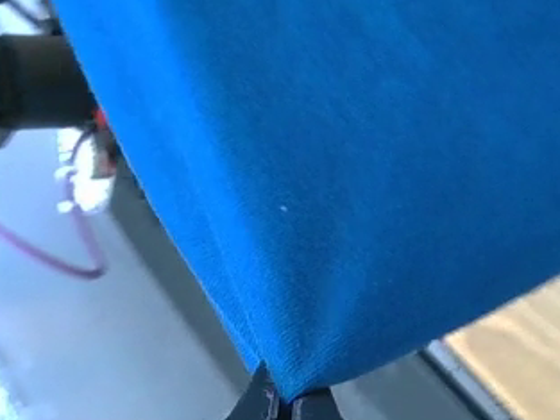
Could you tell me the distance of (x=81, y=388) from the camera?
2.086 feet

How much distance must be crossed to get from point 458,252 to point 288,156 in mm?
38

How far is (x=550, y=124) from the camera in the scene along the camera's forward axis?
0.150 meters

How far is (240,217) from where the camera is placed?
13.2 cm

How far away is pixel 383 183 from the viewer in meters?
0.140

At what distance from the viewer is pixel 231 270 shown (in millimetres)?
133

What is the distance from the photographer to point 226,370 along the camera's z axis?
43.6 cm

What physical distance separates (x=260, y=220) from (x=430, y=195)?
0.115 ft

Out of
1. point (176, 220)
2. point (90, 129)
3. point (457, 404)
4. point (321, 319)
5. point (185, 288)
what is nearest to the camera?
point (321, 319)

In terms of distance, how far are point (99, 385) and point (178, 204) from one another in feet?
1.624

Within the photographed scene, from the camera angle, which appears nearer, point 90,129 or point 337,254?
point 337,254

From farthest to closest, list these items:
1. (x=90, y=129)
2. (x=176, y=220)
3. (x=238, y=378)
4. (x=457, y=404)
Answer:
(x=90, y=129) > (x=238, y=378) > (x=457, y=404) > (x=176, y=220)

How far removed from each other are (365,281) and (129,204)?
15.85 inches

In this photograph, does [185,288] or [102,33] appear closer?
[102,33]

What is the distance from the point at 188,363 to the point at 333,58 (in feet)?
1.165

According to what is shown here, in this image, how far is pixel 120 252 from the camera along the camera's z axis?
53.4cm

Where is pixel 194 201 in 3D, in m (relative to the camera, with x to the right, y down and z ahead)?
(-0.017, -0.002, 0.144)

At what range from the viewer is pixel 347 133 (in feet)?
0.473

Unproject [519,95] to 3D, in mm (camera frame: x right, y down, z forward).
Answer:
(52, -25, 154)

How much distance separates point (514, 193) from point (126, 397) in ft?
1.565

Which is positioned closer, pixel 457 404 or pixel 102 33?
pixel 102 33

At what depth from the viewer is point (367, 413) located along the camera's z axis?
0.340 meters

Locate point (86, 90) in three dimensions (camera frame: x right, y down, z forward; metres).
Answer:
(-0.131, -0.080, 0.496)
